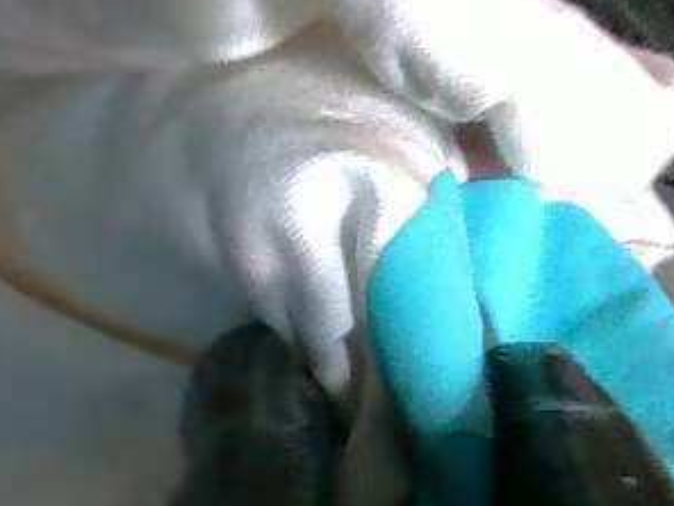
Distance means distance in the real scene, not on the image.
straight-line distance point 112,30 to point 508,201	0.048 metres
point 165,128 range from camera	0.098 metres
foreground pick, point 504,238 vs point 7,197	Point 504,238
point 112,30 camera depth	0.105 metres
camera-to-point 508,201 distance	0.097 metres
point 51,317 observed depth	0.113 metres
camera range to point 561,208	0.104 metres
